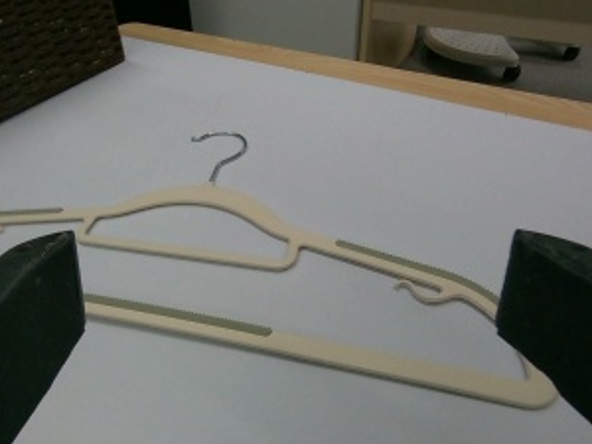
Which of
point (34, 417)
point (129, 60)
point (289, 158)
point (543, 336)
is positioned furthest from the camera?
point (129, 60)

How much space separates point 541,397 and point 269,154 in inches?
9.47

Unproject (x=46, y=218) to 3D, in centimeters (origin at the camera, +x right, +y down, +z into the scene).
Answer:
(-18.2, -0.3, 29.5)

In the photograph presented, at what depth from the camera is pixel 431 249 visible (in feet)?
0.900

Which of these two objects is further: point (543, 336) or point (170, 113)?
point (170, 113)

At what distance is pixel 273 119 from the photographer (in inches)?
15.68

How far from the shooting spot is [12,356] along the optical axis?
64 millimetres

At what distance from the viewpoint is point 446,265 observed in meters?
0.265

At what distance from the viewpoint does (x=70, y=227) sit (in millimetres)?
291

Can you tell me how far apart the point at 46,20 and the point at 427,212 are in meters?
0.413

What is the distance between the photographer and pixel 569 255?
8.2cm

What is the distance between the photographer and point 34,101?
426 millimetres

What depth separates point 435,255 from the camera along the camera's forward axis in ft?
0.887

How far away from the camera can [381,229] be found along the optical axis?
11.35 inches

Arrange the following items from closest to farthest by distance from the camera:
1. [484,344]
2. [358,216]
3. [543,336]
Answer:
[543,336]
[484,344]
[358,216]

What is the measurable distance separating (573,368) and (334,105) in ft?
1.179

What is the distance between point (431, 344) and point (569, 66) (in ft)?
6.657

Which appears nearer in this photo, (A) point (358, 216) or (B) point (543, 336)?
(B) point (543, 336)

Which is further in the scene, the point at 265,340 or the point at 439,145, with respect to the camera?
the point at 439,145

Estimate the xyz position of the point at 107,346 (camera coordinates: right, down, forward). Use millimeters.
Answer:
(-102, 67, 222)

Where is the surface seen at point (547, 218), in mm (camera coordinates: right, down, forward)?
(161, -3, 294)

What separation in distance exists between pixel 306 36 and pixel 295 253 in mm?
1442

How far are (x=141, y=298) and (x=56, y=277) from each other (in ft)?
0.588
